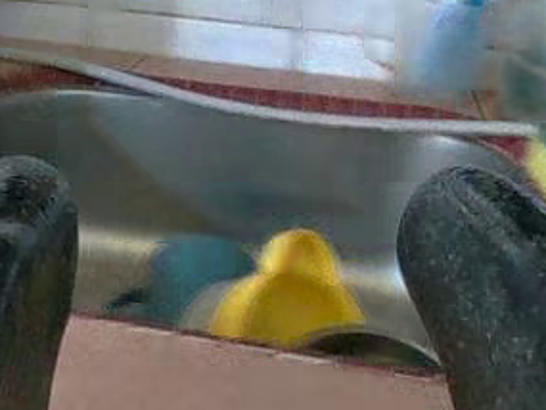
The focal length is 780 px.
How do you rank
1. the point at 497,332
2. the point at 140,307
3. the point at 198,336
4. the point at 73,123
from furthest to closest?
the point at 73,123 > the point at 140,307 > the point at 198,336 > the point at 497,332

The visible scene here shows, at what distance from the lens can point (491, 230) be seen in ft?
0.30

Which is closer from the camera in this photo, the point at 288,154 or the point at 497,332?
the point at 497,332

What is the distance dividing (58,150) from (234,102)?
0.482 ft

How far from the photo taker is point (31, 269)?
77 mm

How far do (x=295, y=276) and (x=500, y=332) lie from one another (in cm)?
39.1

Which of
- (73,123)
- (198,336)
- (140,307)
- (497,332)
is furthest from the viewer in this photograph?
(73,123)

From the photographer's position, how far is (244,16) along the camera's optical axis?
654 millimetres

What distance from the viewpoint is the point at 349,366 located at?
0.961ft

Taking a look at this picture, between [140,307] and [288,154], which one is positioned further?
[288,154]

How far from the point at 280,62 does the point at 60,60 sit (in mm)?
189

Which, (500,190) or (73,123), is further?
(73,123)

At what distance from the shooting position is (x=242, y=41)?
26.07 inches

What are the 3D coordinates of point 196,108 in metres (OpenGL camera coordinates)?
(-0.060, 0.075, -0.594)

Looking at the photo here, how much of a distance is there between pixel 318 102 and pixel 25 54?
24.0 cm

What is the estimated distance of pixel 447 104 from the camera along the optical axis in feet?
1.98

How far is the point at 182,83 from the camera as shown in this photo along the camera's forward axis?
610 mm

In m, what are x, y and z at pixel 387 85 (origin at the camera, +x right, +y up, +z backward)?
(0.093, 0.099, -0.644)

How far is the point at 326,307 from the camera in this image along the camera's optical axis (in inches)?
18.95

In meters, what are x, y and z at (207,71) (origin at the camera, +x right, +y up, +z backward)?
(-0.056, 0.112, -0.643)

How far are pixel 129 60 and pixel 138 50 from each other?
0.089 feet

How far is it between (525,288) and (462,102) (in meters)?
0.54

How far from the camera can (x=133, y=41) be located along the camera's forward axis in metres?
0.67
